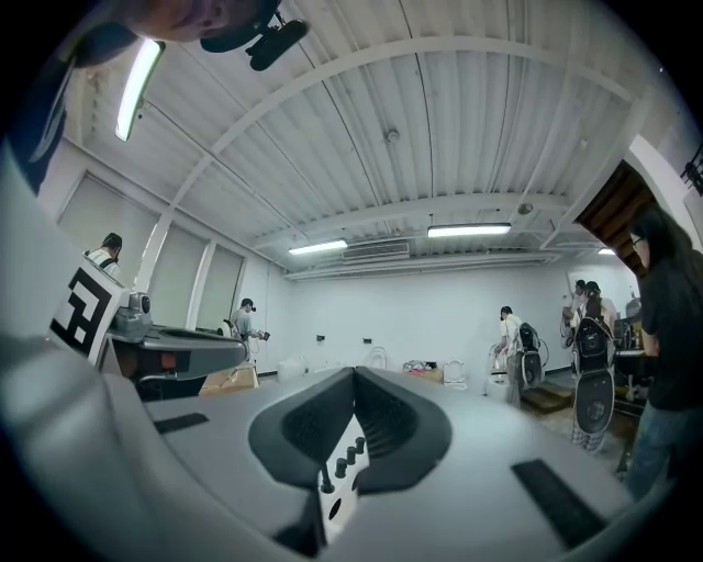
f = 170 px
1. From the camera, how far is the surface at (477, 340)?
~2.67 metres.
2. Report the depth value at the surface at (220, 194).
~2.03 metres.
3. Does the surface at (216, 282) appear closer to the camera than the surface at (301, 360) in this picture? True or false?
True.
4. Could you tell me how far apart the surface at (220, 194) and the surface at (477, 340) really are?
~5.20 metres.
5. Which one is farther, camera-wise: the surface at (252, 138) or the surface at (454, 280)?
The surface at (454, 280).
